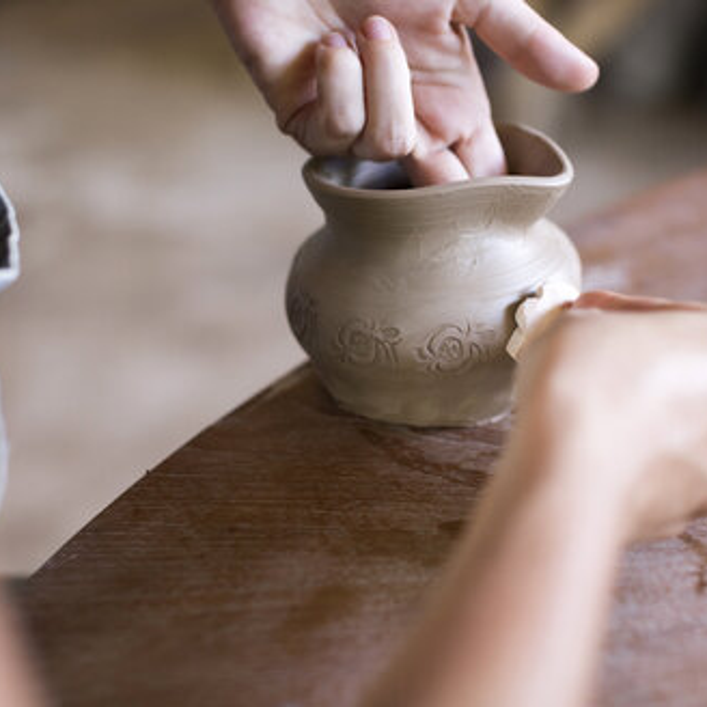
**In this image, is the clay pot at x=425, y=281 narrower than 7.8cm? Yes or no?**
no

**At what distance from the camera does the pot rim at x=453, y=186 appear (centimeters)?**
That's 53.5cm.

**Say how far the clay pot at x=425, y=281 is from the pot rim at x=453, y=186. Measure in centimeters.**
Approximately 3.8cm.

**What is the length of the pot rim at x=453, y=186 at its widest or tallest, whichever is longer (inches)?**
I'd guess 3.7in.

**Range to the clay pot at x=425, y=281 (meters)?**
Close to 0.552m.

